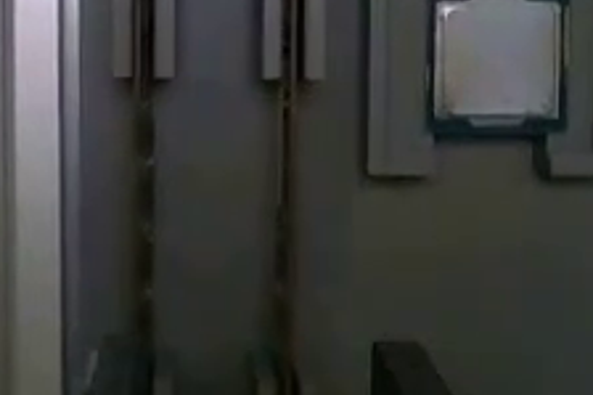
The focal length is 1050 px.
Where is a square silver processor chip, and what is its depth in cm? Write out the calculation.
Location: (496, 46)
Edges: (432, 60), (562, 60)
Span in pixels = 562 - 432 = 130 px
True span ≈ 3.3 cm
Depth = focal length * true span / span in pixels = 1050 * 3.3 / 130 = 26.7 cm
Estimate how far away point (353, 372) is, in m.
0.274
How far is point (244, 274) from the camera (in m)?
0.273
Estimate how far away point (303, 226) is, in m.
0.273
